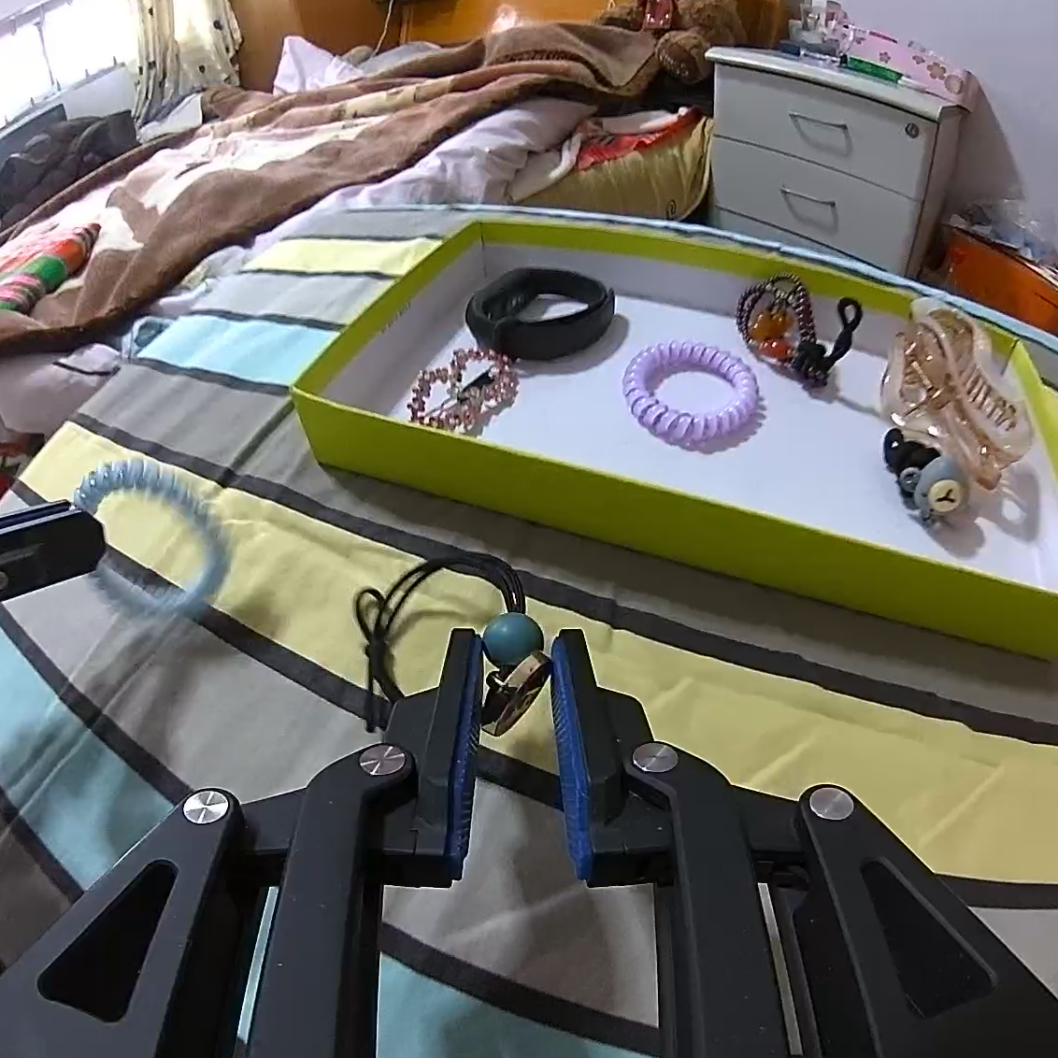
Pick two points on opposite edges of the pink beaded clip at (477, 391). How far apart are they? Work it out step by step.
Real size: about 3.7 cm
Edges: (417, 378), (512, 400)
Apparent size = sqrt((512 - 417)^2 + (400 - 378)^2) = 98 px
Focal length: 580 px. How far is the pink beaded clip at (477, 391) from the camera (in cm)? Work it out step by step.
Depth = focal length * real size / apparent size = 580 * 3.7 / 98 = 21.9 cm
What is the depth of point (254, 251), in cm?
51.2
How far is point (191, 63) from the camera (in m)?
1.680
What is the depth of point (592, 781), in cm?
7.3
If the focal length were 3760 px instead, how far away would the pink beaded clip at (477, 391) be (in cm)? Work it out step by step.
Depth = focal length * real size / apparent size = 3760 * 3.7 / 98 = 142.0 cm
